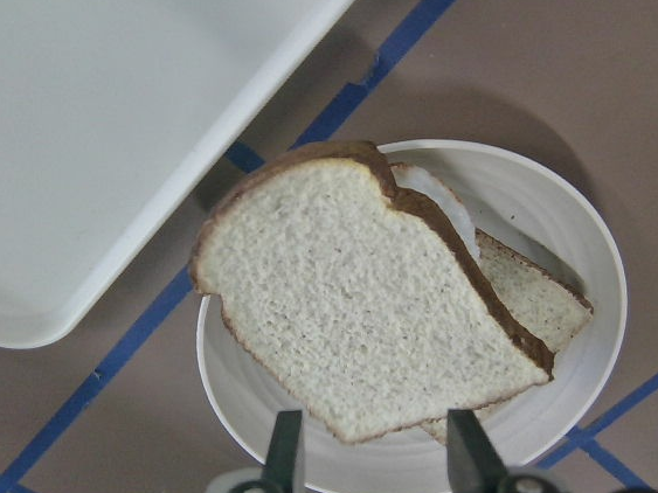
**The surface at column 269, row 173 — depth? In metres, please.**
Looks like 0.186 metres.

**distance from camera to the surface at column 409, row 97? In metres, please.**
It's 0.228 metres away.

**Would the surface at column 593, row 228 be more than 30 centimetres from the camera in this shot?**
No

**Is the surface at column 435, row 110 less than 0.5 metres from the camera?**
Yes

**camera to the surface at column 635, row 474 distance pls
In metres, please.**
The camera is 0.334 metres from the surface at column 635, row 474.

